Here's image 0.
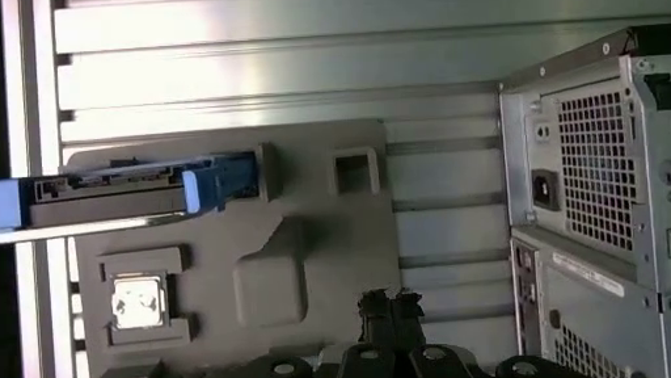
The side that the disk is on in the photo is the left.
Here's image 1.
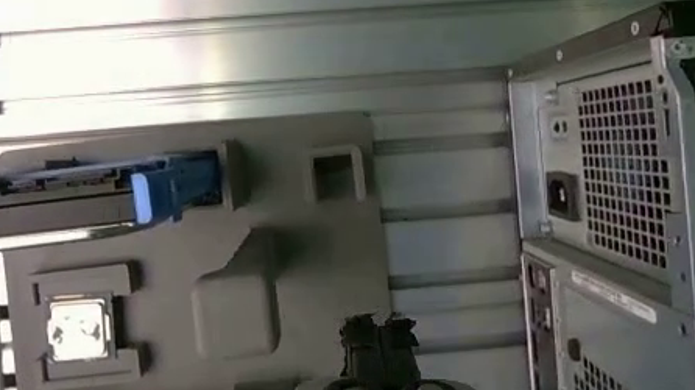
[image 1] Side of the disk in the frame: left.
